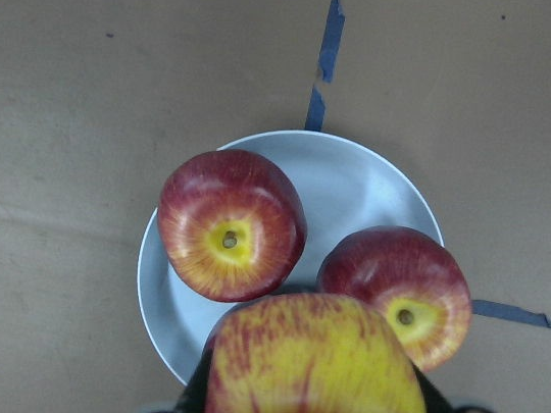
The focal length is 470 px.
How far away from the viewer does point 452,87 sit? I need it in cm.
Roughly 28 cm from the viewpoint.
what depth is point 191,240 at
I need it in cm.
Around 22 cm.
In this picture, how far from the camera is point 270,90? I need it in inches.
Estimated at 11 in.
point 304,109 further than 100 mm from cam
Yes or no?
Yes
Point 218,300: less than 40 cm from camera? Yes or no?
Yes
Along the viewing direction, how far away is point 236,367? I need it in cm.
12 cm from the camera.
